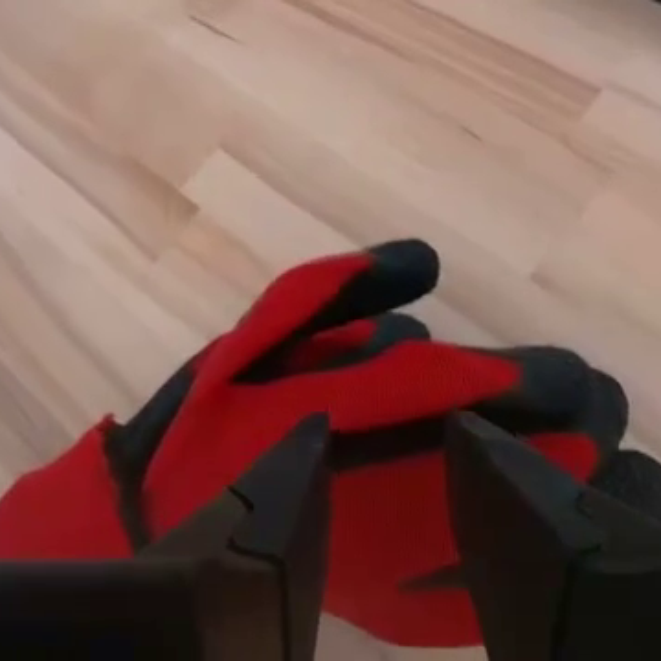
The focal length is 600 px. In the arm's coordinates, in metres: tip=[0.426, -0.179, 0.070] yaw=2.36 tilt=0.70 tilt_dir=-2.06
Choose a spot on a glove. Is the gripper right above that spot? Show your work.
Glove: pixel (316, 355)
Spot straight below the gripper: (401, 444)
Gap right in the picture ≈ -0.020 m
Gap up in the picture ≈ 0.023 m
Picture right, in the arm's axes = (cos(yaw), sin(yaw)) = (cos(2.36), sin(2.36)) = (-0.710, 0.704)
Picture up, in the arm's axes = (-sin(yaw), cos(yaw)) = (-0.704, -0.710)
Move = gap right × picture right + gap up × picture up = -0.020 × (-0.710, 0.704) + 0.023 × (-0.704, -0.710) = (-0.002, -0.030) m
Target = tip + move = (0.426, -0.179) + (-0.002, -0.030) = (0.424, -0.209) m
Length of the move = √((-0.002)² + (-0.030)²) = 0.030 m
Lined up (within 0.02 m)? 0.030 ≥ 0.02, so no
